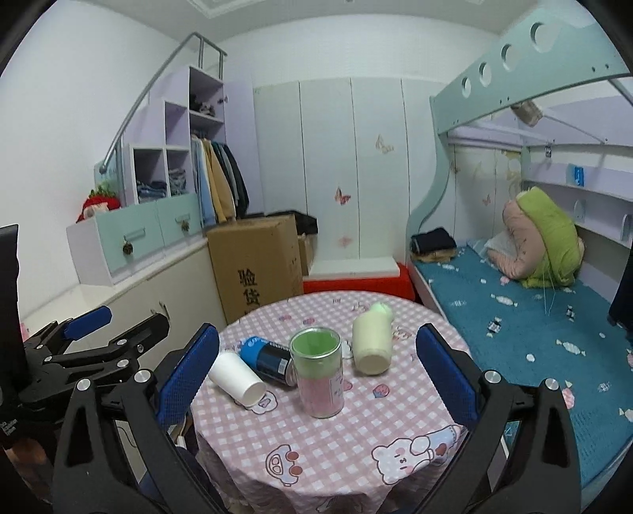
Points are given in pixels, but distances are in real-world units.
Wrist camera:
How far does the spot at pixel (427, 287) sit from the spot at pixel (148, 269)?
Around 1.5 meters, point to point.

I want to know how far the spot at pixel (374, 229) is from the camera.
Looks like 1.9 meters.

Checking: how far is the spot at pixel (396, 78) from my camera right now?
1.5 meters from the camera.

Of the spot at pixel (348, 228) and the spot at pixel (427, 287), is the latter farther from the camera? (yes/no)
no

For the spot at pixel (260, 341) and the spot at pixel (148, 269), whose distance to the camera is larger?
Probably the spot at pixel (148, 269).

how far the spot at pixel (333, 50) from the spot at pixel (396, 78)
Somewhere around 0.6 meters.

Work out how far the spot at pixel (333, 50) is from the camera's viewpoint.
It's about 1.4 meters away.

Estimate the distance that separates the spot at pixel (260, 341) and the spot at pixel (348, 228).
Estimated: 1.6 meters.

